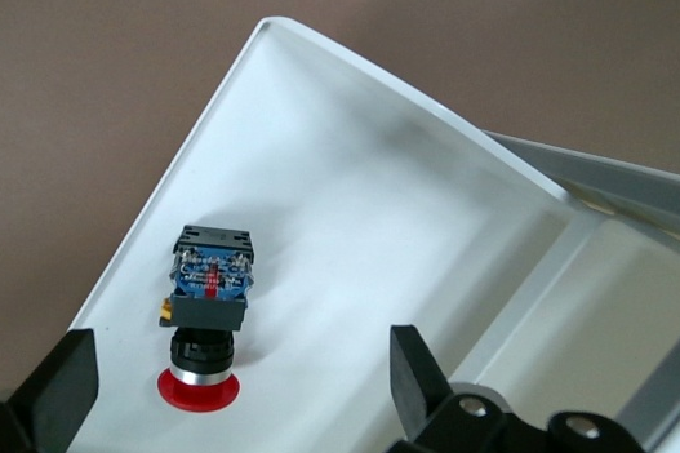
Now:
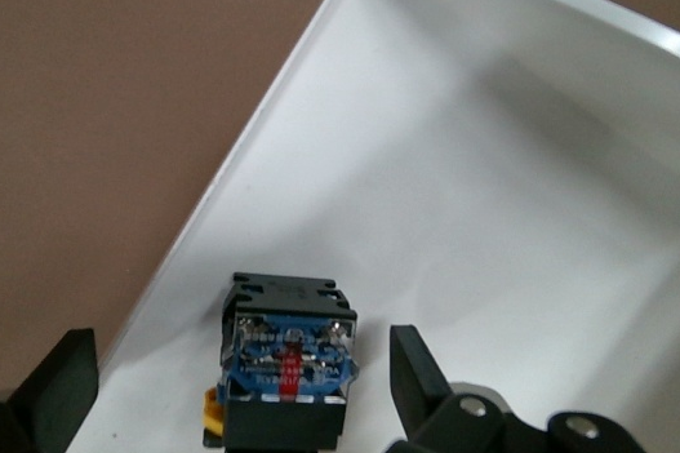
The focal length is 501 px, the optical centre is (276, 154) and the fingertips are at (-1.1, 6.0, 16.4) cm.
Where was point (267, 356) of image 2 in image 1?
[197, 271]
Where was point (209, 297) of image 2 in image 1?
[168, 241]
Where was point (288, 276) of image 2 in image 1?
[219, 228]
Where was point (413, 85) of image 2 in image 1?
[304, 112]
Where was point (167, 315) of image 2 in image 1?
[140, 251]
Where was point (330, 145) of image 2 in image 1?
[247, 146]
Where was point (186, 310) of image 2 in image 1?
[153, 248]
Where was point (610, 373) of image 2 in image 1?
[444, 292]
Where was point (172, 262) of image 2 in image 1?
[143, 219]
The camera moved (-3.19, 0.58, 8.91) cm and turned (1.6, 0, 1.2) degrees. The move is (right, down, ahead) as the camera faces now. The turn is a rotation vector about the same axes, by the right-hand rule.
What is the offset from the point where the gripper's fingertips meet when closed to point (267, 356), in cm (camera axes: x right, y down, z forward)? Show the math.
In image 1: (197, 271)
Lens distortion: small
With the camera's turn undone = (197, 271) rotated by (-1.6, 0, -1.2) degrees = (199, 287)
Parallax in y = 287 - 356 = -69 px
Pixels from centre = 287 - 154 = 133 px
Depth = (focal length * move down - pixels from centre * move ahead) / parallax = (501 * 0.58 - 133 * 8.91) / (-69) = (290.58 - 1185.03) / (-69) = -894.45 / (-69) = 13.0 cm
Right of the camera = (x - centre x) * depth / focal length = (267 - 276) * 13.0 / 501 = -0.2 cm
Down from the camera = (y - centre y) * depth / focal length = (356 - 154) * 13.0 / 501 = 5.2 cm
Offset = (right, down, depth) - fingertips = (-0.2, 5.2, 13.0) - (-1.1, 6.0, 16.4) = (0.9, -0.8, -3.4) cm
Between the fingers? maybe
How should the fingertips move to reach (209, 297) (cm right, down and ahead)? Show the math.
In image 1: (168, 241)
Lens distortion: small
With the camera's turn undone = (168, 241) rotated by (-1.6, 0, -1.2) degrees = (169, 258)
Parallax in x = 169 - 209 = -40 px
Pixels from centre = 169 - 276 = -107 px
Depth = (focal length * move right - pixels from centre * move ahead) / parallax = (501 * (-3.19) - (-107) * 8.91) / (-40) = (-1598.19 - (-953.37)) / (-40) = -644.82 / (-40) = 16.1 cm
Right of the camera = (x - centre x) * depth / focal length = (209 - 276) * 16.1 / 501 = -2.2 cm
Down from the camera = (y - centre y) * depth / focal length = (297 - 154) * 16.1 / 501 = 4.6 cm
Offset = (right, down, depth) - fingertips = (-2.2, 4.6, 16.1) - (-1.1, 6.0, 16.4) = (-1.1, -1.4, -0.3) cm
Between the fingers? maybe
